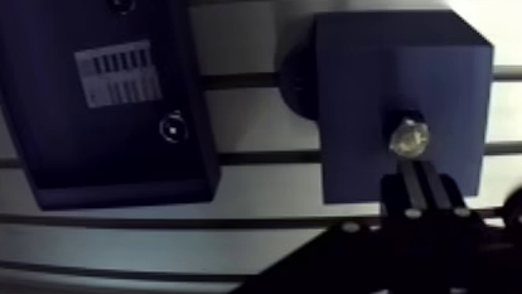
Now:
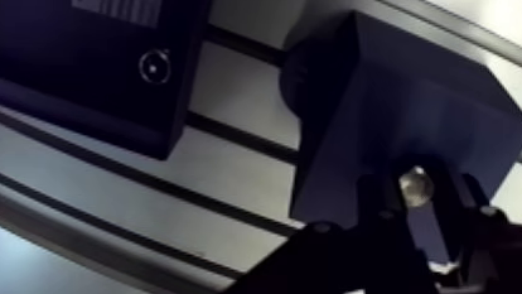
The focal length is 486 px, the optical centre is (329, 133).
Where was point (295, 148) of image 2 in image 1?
[317, 147]
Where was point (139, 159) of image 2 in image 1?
[197, 209]
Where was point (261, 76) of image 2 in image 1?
[266, 100]
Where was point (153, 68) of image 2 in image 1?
[173, 130]
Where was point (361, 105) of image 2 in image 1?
[332, 91]
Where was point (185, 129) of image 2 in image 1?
[222, 169]
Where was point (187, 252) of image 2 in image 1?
hidden
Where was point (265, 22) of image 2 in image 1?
[246, 55]
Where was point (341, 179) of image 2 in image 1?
[346, 158]
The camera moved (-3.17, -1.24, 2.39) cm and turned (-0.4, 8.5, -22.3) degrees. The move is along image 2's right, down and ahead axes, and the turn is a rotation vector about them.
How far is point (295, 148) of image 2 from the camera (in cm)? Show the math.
Same point in image 1: (317, 147)
Lens distortion: small
Corrected for the turn = (317, 147) rotated by (0.4, -8.5, 22.3) degrees = (242, 124)
Shift in x = 242 - 295 = -53 px
Pixels from centre = 242 - 329 = -87 px
Depth = (focal length * move right - pixels from centre * move ahead) / shift = (486 * (-3.17) - (-87) * 2.39) / (-53) = (-1540.62 - (-207.93)) / (-53) = -1332.69 / (-53) = 25.1 cm
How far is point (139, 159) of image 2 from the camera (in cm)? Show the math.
Same point in image 1: (197, 209)
Lens distortion: too large to triangulate
Depth ≈ 26.7 cm
